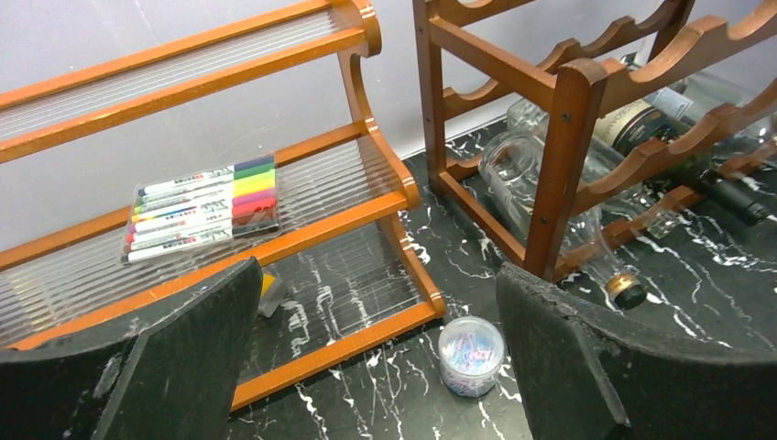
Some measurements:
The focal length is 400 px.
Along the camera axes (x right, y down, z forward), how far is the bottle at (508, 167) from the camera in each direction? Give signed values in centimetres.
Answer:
[17.4, -7.7, 53.8]
